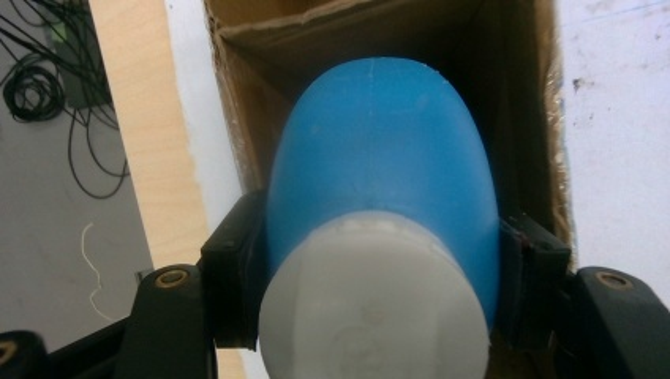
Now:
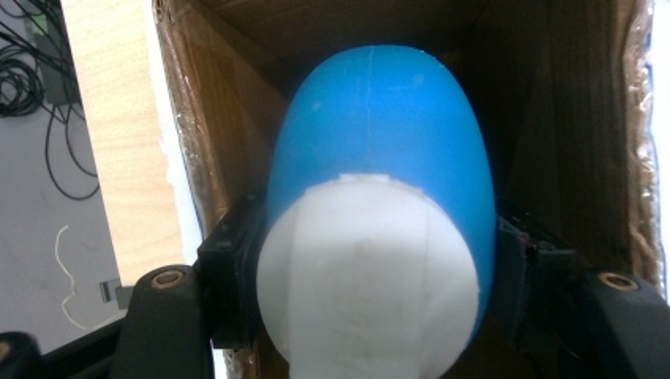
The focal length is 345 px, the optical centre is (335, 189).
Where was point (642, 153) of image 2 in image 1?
[558, 160]
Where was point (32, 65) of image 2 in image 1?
[53, 71]
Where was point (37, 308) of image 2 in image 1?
[67, 302]
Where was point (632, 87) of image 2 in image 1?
[550, 114]
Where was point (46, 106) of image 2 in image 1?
[68, 110]
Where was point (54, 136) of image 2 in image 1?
[76, 138]
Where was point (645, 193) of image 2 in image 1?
[561, 186]
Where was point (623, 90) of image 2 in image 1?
[544, 117]
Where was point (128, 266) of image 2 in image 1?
[160, 256]
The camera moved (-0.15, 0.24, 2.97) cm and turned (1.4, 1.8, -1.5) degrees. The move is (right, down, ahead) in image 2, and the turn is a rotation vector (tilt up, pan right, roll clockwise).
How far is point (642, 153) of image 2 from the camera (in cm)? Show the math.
In image 1: (558, 160)
Lens distortion: small
With the camera's turn undone = (558, 160) rotated by (-1.4, -1.8, 1.5) degrees = (543, 175)
Shift in x = 543 - 642 = -99 px
Pixels from centre = 543 - 335 = 208 px
Depth = (focal length × move right - pixels from centre × move ahead) / shift = (345 × (-0.15) - 208 × 2.97) / (-99) = (-51.75 - 617.76) / (-99) = -669.51 / (-99) = 6.8 cm
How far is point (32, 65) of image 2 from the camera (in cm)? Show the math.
In image 1: (53, 71)
Lens distortion: small
With the camera's turn undone = (53, 71) rotated by (-1.4, -1.8, 1.5) degrees = (40, 70)
Shift in x = 40 - 32 = 8 px, too small to triangulate
Depth ≈ 104.1 cm
